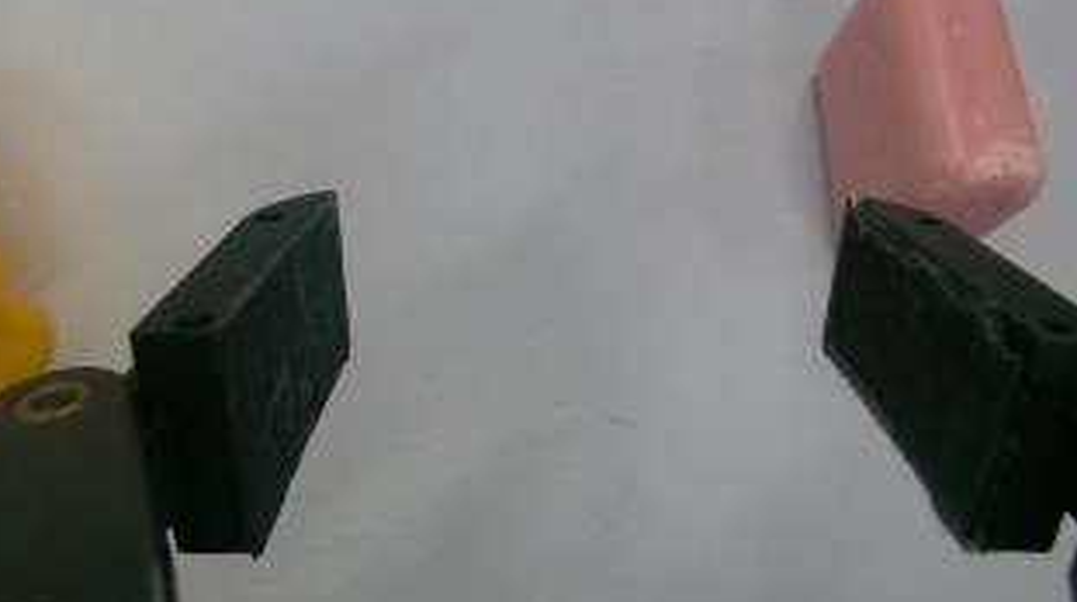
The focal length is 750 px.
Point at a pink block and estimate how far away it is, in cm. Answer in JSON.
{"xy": [929, 91], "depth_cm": 17.8}
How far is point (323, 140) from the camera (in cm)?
21.5
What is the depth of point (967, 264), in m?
0.085
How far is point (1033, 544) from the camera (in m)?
0.078
